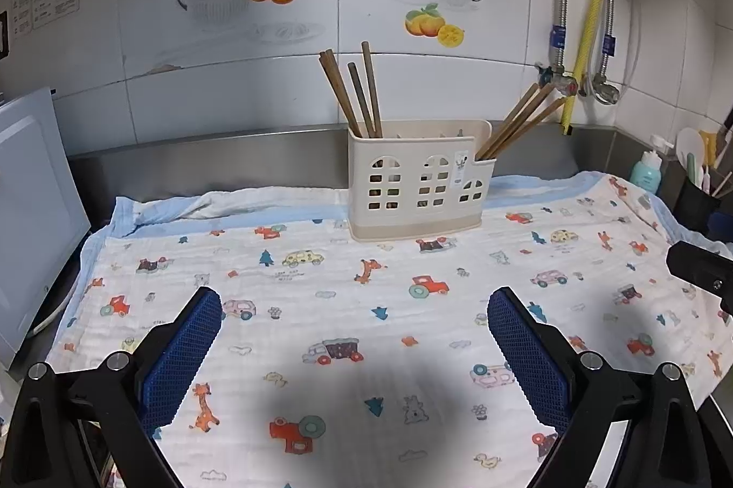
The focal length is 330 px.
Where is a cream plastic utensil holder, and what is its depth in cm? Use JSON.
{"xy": [418, 182], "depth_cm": 39.7}
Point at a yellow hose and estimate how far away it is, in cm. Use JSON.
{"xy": [588, 34], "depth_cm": 44.4}
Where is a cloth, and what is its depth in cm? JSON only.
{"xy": [355, 403], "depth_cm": 23.8}
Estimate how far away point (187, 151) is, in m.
0.448
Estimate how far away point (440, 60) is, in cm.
47.8
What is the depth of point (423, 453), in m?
0.195
